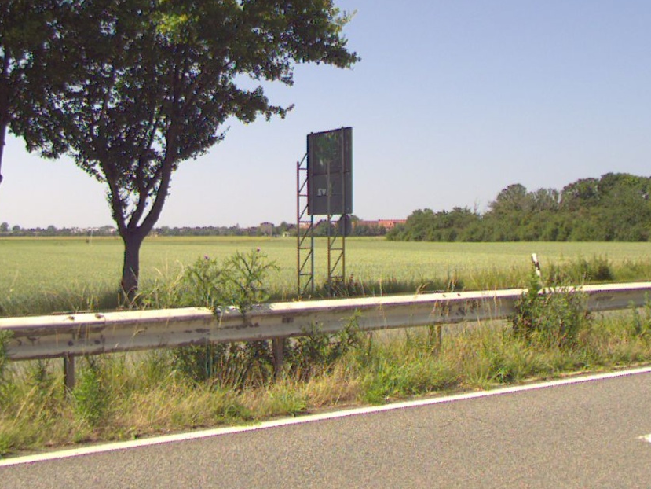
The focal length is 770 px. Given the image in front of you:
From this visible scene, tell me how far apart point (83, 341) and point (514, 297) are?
4.97m

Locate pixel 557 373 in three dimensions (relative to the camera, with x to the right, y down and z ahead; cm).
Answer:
(222, 119, 794)

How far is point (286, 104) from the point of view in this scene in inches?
912

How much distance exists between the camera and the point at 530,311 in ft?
28.9

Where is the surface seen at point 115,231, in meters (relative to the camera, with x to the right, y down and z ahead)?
(-5.54, -0.32, 19.79)

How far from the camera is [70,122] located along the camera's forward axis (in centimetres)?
2153

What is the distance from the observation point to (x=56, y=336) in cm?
576

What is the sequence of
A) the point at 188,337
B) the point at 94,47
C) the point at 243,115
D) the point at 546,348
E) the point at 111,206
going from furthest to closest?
the point at 243,115
the point at 111,206
the point at 94,47
the point at 546,348
the point at 188,337

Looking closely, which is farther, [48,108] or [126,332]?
[48,108]

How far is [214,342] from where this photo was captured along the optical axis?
676 cm

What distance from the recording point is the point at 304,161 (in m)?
22.5

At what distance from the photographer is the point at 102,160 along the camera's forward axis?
63.3 ft

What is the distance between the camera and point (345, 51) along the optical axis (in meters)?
20.6

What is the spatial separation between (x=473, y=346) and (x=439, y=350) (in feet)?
1.58

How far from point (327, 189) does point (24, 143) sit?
30.8ft

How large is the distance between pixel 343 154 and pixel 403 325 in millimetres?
13148

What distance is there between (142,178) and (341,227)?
18.3 feet

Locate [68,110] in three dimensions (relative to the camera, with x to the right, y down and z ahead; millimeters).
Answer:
(-6272, -3145, 18140)

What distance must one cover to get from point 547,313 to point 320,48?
1331cm

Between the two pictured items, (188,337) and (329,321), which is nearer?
(188,337)

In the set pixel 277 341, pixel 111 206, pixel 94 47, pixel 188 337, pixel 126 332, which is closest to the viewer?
pixel 126 332

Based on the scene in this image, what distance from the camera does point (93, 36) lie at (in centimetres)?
1606

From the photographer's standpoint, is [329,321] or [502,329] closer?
[329,321]
